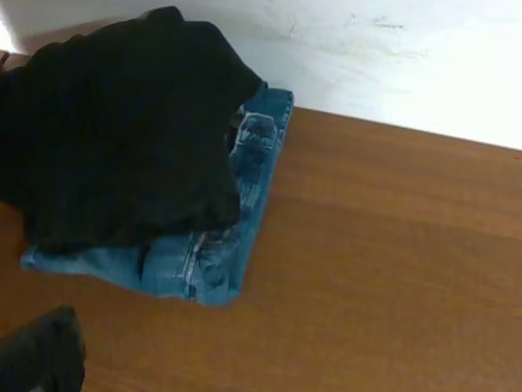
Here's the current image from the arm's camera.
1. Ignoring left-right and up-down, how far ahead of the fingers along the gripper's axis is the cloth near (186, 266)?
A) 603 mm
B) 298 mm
B
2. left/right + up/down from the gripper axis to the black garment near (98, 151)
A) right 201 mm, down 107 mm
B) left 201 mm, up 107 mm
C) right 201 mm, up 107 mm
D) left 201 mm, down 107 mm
D
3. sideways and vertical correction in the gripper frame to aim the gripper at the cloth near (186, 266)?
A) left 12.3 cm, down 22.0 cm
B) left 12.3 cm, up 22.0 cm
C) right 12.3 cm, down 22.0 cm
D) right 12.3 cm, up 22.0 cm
A
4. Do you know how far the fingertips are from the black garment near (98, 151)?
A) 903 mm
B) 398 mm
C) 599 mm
B
